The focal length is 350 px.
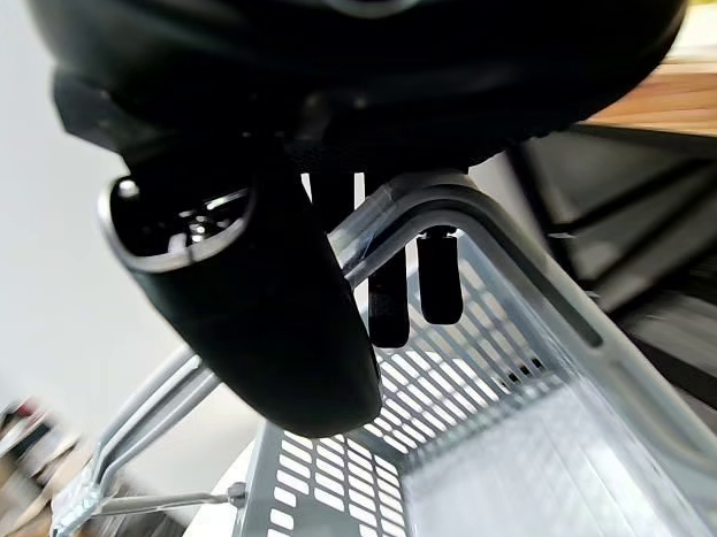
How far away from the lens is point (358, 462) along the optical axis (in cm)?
35.5

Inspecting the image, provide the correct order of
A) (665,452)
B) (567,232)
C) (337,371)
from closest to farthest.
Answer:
(337,371) < (665,452) < (567,232)

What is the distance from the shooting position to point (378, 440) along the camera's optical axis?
1.229 ft

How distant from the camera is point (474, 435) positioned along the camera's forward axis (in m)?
0.352

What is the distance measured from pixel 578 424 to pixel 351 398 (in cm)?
34.2

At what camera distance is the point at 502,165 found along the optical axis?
72.7 cm

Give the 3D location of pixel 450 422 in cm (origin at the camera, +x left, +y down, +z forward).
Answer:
(-9.8, 16.4, 36.5)

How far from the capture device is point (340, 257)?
0.308 ft

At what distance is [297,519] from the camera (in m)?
0.266

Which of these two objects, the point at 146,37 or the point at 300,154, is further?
the point at 300,154

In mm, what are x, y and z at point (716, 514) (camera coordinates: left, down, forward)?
(-101, 69, 93)

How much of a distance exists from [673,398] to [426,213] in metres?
0.082

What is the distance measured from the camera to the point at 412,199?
90 mm

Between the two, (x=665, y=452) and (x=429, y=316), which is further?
(x=429, y=316)

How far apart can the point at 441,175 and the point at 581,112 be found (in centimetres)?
3.3

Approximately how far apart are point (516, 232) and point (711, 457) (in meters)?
0.075

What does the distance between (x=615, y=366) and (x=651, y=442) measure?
2.3 centimetres

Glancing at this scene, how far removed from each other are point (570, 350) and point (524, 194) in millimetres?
739

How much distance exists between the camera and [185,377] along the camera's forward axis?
0.453 ft

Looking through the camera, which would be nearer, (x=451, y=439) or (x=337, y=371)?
(x=337, y=371)

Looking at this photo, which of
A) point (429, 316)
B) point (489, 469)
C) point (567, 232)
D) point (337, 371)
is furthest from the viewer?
point (567, 232)

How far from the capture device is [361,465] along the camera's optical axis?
0.356m

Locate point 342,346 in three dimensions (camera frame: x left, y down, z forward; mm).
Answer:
(3, 15, 67)
